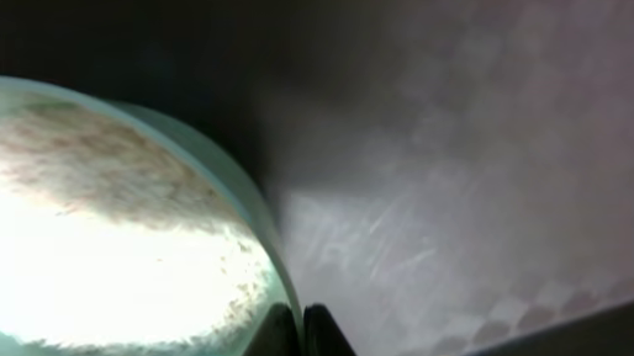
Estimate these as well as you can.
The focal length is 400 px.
What's the depth to the spot at pixel (313, 21), in m? Reply in plain English.
Depth: 0.111 m.
what depth is the spot at pixel (210, 299) at
I need it in m. Reply in plain English.
That's 0.128 m.
Does the spot at pixel (524, 184) or the spot at pixel (163, 20) sit farther from the camera? Reply in plain English.
The spot at pixel (524, 184) is deeper.
Estimate how far from the lens the spot at pixel (122, 175) is. I need it in m. Reply in plain English.
Approximately 0.114 m.
Does the gap between the lens and the spot at pixel (496, 86) exceed 0.049 m? Answer yes or no.
yes
What's the distance from my viewpoint to the spot at pixel (119, 187), in m? Reply in plain English.
The spot at pixel (119, 187) sits about 0.115 m away.
